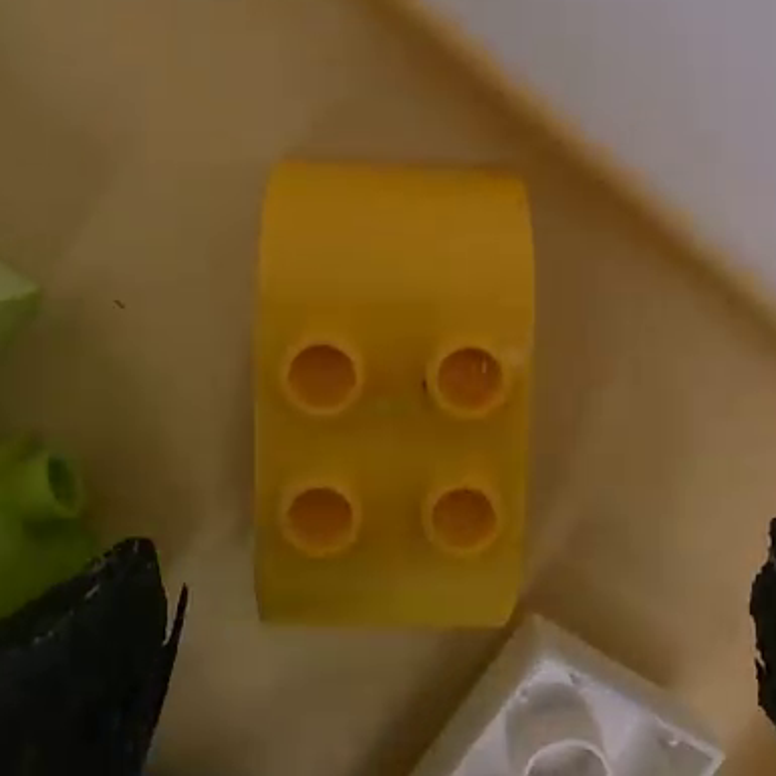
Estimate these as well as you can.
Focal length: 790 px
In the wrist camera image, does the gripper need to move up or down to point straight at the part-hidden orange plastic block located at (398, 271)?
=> up
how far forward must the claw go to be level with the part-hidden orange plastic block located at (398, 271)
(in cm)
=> 1.2
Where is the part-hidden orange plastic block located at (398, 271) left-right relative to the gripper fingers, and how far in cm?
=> left: 0.7
